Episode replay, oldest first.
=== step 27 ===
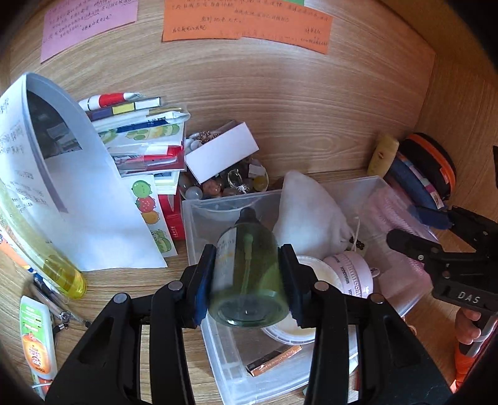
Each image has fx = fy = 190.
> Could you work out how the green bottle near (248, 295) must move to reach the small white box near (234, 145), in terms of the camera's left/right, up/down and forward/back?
left by 1.4 cm, then up by 9.6 cm, then forward by 10.8 cm
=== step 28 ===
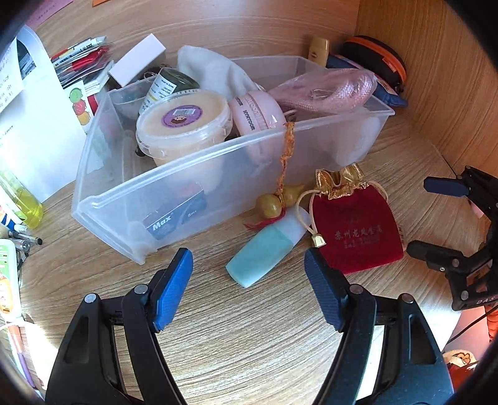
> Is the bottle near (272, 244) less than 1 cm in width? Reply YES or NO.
NO
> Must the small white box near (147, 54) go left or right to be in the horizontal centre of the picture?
right
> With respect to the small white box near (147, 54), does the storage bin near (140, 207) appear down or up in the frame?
down
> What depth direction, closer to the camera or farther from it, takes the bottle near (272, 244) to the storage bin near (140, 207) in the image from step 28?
closer
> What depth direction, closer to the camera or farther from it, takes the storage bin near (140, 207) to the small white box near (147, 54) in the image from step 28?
farther
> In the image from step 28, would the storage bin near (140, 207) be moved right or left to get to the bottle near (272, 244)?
right
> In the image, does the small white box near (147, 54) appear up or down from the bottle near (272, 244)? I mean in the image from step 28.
up
